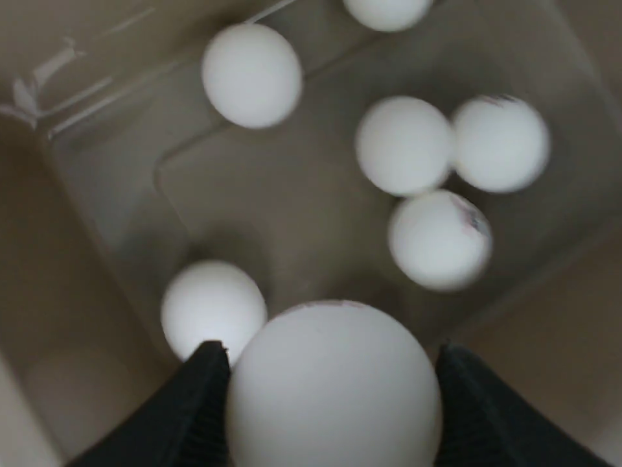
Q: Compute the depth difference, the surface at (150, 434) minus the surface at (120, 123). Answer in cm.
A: -16.4
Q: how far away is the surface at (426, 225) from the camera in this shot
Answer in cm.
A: 22.2
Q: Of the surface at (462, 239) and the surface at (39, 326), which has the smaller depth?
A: surface at (39, 326)
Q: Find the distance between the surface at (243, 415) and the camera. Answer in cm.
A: 10.0
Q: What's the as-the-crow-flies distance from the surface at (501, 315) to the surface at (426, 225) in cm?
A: 6.5
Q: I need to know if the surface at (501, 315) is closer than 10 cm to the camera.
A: No
